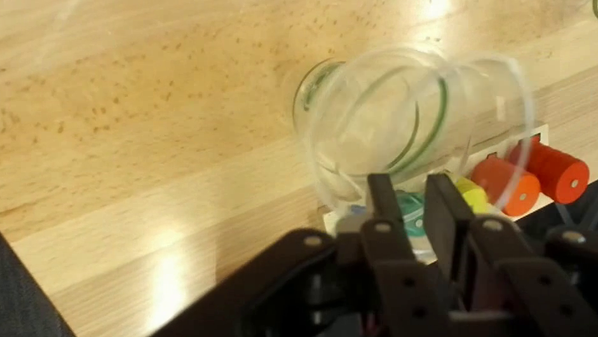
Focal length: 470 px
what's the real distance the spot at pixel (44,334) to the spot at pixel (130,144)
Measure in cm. 112.4 centimetres
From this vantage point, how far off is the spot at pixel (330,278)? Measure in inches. 4.4 inches
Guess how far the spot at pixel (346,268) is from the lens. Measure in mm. 113 millimetres
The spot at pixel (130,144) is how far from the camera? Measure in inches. 11.9 inches
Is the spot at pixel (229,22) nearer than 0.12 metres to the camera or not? Nope
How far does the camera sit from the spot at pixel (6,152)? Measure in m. 0.284 metres
